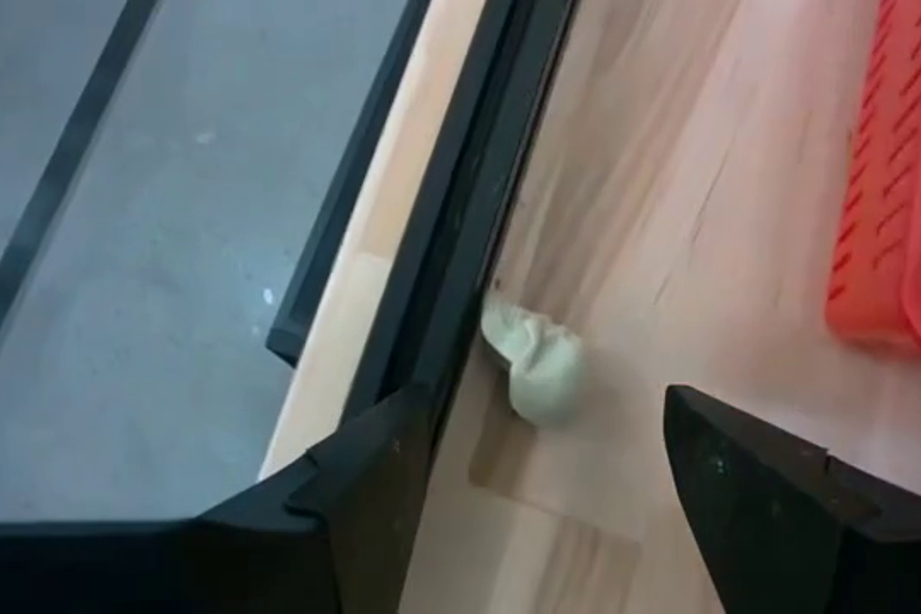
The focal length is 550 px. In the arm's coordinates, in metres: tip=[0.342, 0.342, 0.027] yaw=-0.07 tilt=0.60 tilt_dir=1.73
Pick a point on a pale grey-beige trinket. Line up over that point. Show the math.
Pale grey-beige trinket: at (534, 362)
Where the gripper would land: (556, 413)
Offset right in the image ~ -0.004 m
Offset up in the image ~ 0.012 m
Image right, in the arm's axes = (cos(yaw), sin(yaw)) = (cos(-0.07), sin(-0.07)) = (0.998, -0.070)
Image up, in the arm's axes = (-sin(yaw), cos(yaw)) = (0.070, 0.998)
Move = offset right * image right + offset up * image up = -0.004 * (0.998, -0.070) + 0.012 * (0.070, 0.998) = (-0.003, 0.012) m
Target = tip + move = (0.342, 0.342) + (-0.003, 0.012) = (0.339, 0.354) m
Distance to move = sqrt((-0.003)**2 + 0.012**2) = 0.012 m
Lined up already (within 0.02 m)? 0.012 < 0.02, so yes
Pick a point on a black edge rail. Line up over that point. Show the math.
Black edge rail: at (486, 203)
Where the gripper would land: (556, 413)
Offset right in the image ~ -0.014 m
Offset up in the image ~ 0.047 m
Image right, in the arm's axes = (cos(yaw), sin(yaw)) = (cos(-0.07), sin(-0.07)) = (0.998, -0.070)
Image up, in the arm's axes = (-sin(yaw), cos(yaw)) = (0.070, 0.998)
Move = offset right * image right + offset up * image up = -0.014 * (0.998, -0.070) + 0.047 * (0.070, 0.998) = (-0.011, 0.048) m
Target = tip + move = (0.342, 0.342) + (-0.011, 0.048) = (0.331, 0.390) m
Distance to move = sqrt((-0.011)**2 + 0.048**2) = 0.049 m
Lined up already (within 0.02 m)? 0.049 >= 0.02, so no
